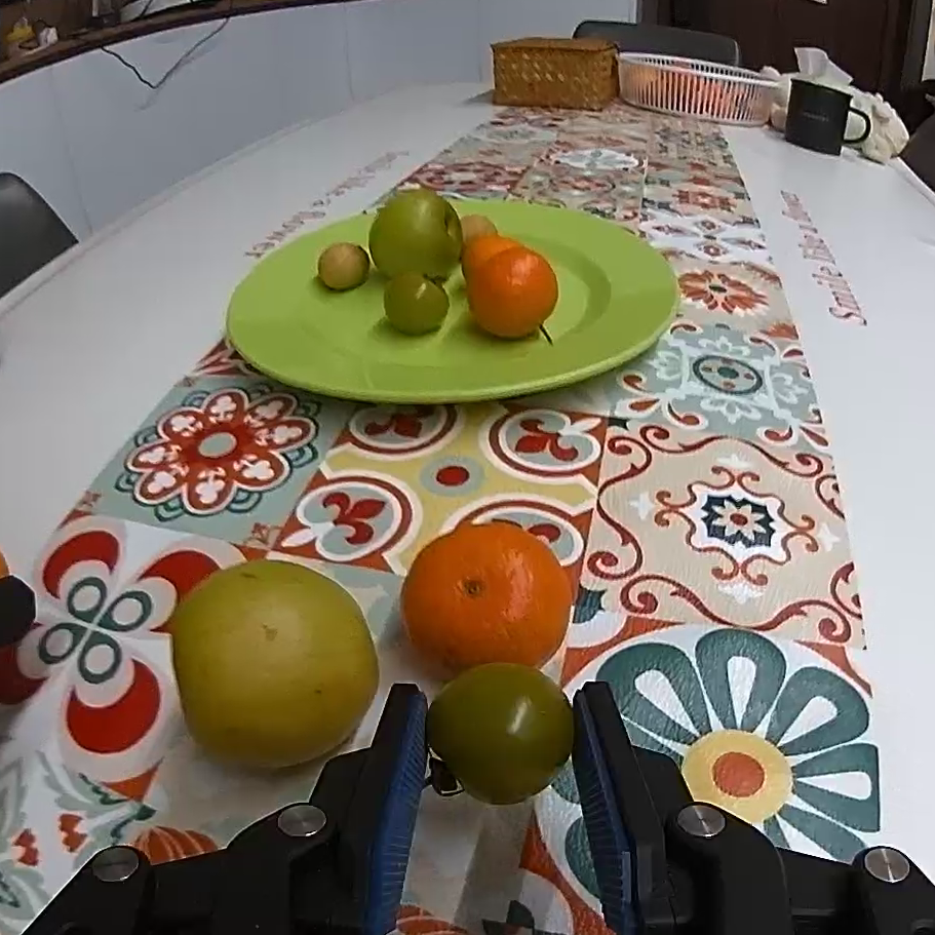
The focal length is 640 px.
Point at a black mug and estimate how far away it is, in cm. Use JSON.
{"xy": [817, 114], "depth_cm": 61.7}
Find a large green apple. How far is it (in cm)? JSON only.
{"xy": [418, 225], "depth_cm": 28.3}
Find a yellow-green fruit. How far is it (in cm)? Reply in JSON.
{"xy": [270, 641], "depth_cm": 12.2}
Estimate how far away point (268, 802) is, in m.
0.141
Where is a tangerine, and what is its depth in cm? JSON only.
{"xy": [487, 591], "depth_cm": 14.5}
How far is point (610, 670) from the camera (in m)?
0.167
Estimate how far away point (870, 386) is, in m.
0.263
